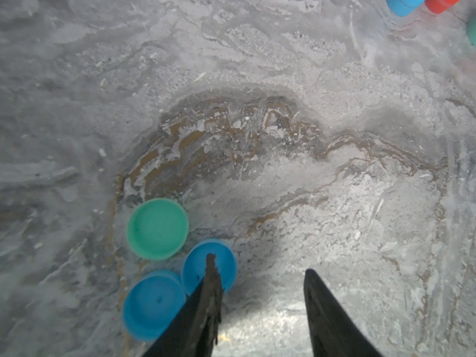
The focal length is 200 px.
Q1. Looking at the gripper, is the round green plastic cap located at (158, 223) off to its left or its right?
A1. Left.

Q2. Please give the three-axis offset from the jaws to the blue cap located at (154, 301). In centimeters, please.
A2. Left: 5.0 cm, down: 0.6 cm and back: 0.6 cm.

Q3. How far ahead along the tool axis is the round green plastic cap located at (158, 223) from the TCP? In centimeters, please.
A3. ~1.2 cm.

